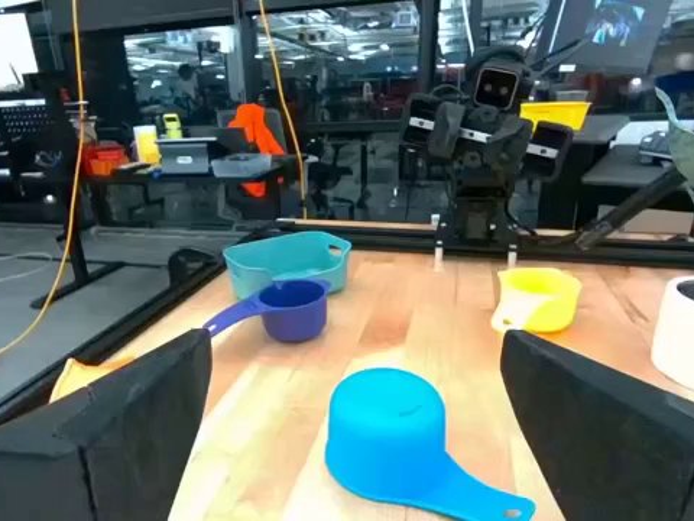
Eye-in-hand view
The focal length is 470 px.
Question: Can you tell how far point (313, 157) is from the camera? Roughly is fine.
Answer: 3.6 meters

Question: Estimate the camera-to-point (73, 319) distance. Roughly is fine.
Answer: 2.4 meters

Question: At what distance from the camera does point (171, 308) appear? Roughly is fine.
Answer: 0.6 meters

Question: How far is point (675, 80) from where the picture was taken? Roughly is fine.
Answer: 3.2 meters

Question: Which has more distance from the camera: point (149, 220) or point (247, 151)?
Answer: point (149, 220)

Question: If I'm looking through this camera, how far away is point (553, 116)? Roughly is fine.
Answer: 1.1 meters

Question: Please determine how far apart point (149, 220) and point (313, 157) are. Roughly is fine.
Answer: 1.5 meters

